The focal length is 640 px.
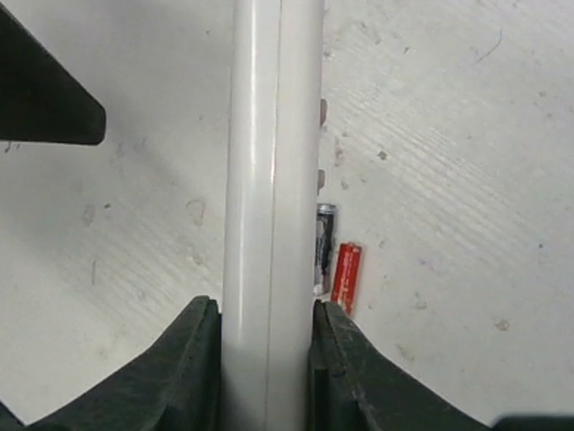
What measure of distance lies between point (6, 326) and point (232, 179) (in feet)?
0.890

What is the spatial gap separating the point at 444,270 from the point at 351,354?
7.81 inches

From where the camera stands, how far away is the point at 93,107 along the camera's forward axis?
21.6 cm

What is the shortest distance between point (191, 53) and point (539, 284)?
0.202m

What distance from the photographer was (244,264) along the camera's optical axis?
11.3cm

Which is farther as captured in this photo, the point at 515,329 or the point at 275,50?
the point at 515,329

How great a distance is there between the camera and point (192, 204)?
0.322 m

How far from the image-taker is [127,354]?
322mm

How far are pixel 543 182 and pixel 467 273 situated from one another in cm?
5.3

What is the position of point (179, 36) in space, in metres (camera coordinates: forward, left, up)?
(0.332, 0.056, 0.092)

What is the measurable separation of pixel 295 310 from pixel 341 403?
29 millimetres

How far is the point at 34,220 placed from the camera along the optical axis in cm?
34.0

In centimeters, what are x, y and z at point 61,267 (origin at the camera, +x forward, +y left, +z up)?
(33.4, 11.9, -2.8)

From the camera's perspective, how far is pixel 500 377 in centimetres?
28.4

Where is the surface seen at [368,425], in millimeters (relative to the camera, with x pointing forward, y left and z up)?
(74, -9, -25)

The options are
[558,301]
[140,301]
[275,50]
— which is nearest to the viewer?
[275,50]

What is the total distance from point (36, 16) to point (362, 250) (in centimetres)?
21.9

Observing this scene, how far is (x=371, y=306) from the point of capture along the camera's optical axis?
29.8 cm

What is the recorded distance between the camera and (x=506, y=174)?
291 millimetres

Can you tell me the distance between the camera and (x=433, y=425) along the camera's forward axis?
0.249 ft

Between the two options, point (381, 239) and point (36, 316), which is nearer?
point (381, 239)

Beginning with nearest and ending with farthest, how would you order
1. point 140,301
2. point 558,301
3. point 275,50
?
point 275,50 → point 558,301 → point 140,301
